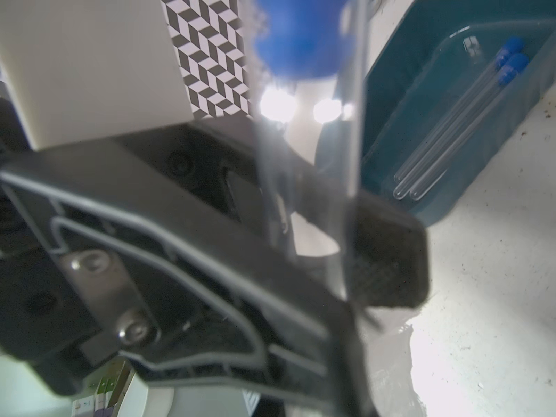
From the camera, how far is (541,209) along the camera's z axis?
0.544ft

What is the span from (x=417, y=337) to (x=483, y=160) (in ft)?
0.533

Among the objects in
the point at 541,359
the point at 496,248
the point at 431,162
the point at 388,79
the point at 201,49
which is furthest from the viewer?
the point at 201,49

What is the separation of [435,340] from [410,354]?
0.027 metres

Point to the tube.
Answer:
[311, 162]

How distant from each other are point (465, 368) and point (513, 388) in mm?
29

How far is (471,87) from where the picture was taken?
239 millimetres

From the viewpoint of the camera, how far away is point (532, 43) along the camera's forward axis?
206 millimetres

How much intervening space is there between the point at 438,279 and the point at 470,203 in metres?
0.074

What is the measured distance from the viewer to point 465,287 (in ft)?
0.616

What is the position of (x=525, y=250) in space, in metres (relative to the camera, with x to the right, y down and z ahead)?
(0.195, 0.030, 0.165)

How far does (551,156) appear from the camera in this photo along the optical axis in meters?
0.171

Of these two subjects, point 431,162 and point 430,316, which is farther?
point 431,162

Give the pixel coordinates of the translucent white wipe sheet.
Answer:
[387, 361]

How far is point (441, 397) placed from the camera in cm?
17.6

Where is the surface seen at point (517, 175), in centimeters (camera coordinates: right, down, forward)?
(20.7, -2.7, 18.5)

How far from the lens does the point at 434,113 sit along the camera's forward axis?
263 mm

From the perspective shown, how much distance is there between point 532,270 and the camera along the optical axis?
15.9cm

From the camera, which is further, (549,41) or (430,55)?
(430,55)
